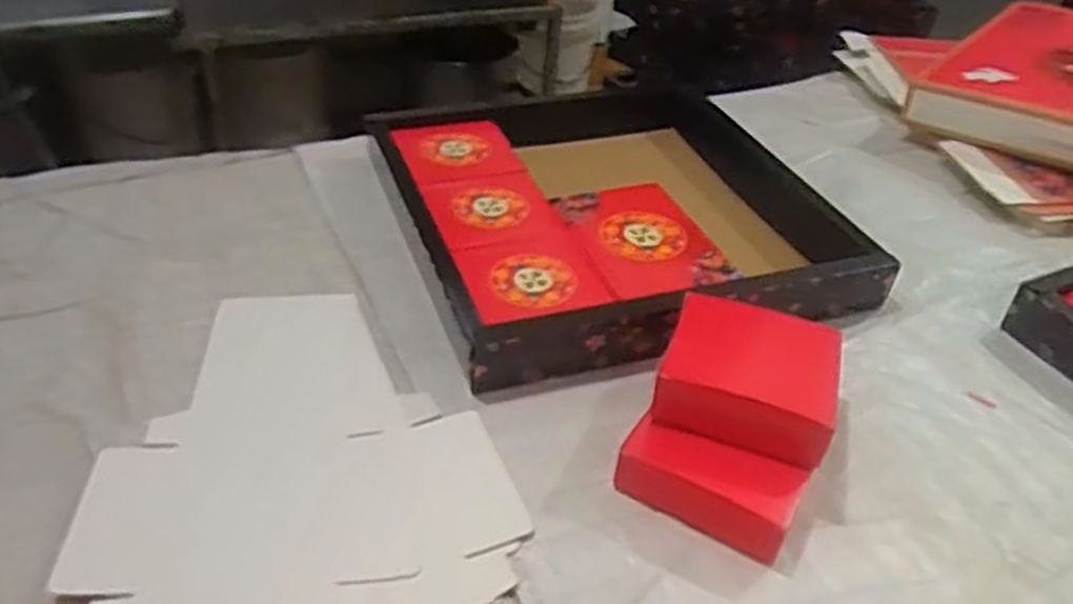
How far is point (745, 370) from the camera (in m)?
0.641
